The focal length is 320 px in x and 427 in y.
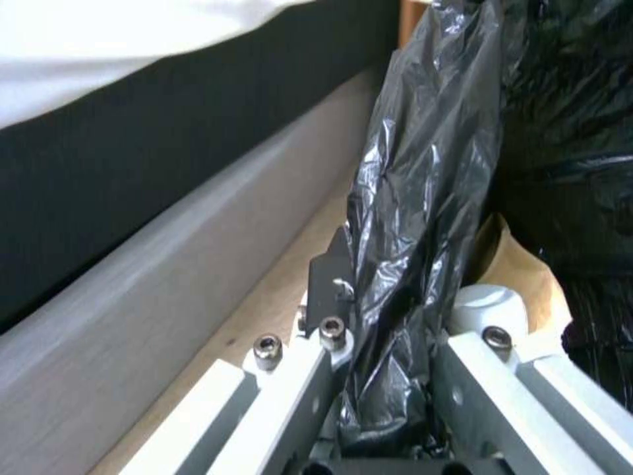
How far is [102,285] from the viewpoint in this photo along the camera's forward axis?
0.347 m

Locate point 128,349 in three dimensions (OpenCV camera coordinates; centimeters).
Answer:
(-22.8, 9.9, 39.1)

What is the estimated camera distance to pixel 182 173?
1.311ft

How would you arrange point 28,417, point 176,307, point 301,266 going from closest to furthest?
point 28,417 < point 176,307 < point 301,266

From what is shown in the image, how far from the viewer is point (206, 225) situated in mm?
439

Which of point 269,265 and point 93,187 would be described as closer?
point 93,187

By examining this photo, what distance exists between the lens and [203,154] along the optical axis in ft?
1.359

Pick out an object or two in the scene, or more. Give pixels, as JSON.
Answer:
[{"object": "white bottle", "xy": [488, 307]}, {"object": "black bag", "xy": [422, 198]}]

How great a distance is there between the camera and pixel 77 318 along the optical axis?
0.330 m

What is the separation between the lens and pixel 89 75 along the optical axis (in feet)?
0.903

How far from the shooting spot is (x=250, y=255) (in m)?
0.545

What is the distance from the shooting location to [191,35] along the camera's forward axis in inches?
13.01

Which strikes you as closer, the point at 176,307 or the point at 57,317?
the point at 57,317

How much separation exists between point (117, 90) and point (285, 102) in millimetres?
253

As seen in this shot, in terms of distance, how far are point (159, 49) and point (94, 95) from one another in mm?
69

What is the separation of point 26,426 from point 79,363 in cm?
5.8

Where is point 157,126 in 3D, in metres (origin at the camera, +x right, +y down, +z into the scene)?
(-0.173, -0.095, 0.350)

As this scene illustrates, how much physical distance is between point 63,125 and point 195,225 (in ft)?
0.549
